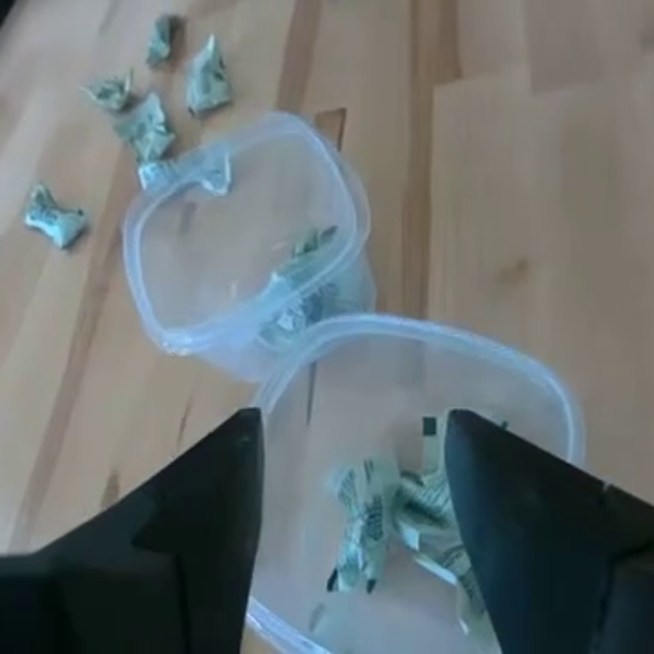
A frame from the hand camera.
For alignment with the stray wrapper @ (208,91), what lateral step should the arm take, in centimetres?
About 6.7 cm left, I think.
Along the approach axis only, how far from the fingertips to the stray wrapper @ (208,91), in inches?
Roughly 10.7 in.
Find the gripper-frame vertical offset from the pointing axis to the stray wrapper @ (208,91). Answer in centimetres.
Move the gripper 7.1 cm up.
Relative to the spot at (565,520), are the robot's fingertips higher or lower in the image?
In the image, the robot's fingertips appear higher than the spot at (565,520).
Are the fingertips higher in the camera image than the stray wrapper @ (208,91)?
No.
